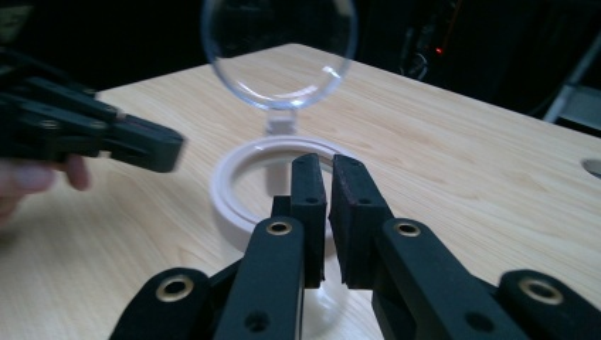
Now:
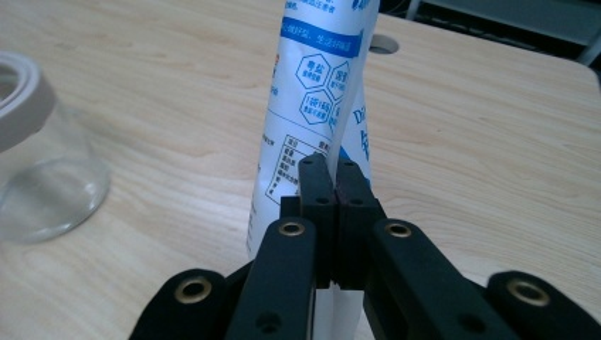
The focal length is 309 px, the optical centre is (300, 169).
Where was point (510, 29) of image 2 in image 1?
out of view
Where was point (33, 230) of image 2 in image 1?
hidden
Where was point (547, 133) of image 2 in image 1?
out of view
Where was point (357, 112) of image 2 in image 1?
out of view
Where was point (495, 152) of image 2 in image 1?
out of view
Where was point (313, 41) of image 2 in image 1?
out of view
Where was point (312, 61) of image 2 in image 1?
out of view
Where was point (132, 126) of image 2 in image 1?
hidden
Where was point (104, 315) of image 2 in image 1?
out of view
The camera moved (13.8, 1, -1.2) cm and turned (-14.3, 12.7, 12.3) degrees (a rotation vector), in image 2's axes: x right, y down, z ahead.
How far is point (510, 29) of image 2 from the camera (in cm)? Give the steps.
Match in image 1: out of view, so can't triangulate
Depth by eye ≈ 131.7 cm
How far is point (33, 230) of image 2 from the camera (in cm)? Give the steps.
Match in image 1: hidden, so can't triangulate
Depth by eye ≈ 20.3 cm
